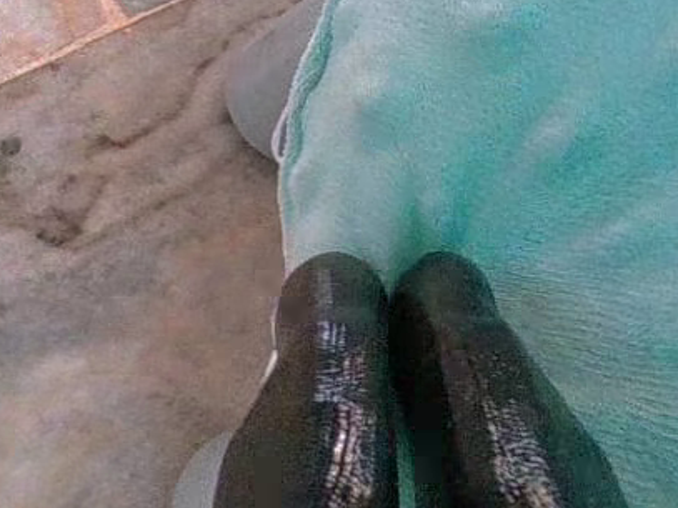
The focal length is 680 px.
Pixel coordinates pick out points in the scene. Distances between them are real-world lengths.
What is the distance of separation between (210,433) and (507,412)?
341 mm

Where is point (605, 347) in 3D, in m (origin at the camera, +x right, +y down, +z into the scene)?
(0.037, 0.013, 0.093)

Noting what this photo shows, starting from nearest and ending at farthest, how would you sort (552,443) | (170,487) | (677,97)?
(552,443)
(677,97)
(170,487)

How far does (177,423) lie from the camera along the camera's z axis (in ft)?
1.223

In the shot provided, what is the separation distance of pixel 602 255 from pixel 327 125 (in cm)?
4.8

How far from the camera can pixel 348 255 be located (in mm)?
94

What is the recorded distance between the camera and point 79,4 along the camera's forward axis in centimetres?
41.0

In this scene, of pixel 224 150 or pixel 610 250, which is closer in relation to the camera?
pixel 610 250

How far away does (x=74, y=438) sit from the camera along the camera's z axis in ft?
1.136

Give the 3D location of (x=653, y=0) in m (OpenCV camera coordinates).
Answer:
(0.041, -0.033, 0.088)

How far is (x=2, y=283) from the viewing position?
0.357 m

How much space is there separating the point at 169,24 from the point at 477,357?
1.387 feet

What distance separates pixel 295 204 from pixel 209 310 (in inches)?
11.79

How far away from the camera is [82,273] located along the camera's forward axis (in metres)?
0.376

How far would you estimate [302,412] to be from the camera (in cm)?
6.3

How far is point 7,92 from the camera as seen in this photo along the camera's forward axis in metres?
0.383

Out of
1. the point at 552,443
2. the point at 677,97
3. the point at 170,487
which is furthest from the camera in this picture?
the point at 170,487

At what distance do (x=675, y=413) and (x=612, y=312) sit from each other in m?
0.015

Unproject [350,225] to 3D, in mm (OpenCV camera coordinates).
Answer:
(2, -4, 103)

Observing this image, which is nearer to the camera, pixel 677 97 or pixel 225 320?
pixel 677 97

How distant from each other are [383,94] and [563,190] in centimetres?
3.0

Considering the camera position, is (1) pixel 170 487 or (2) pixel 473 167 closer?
(2) pixel 473 167

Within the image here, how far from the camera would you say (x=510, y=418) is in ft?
0.207
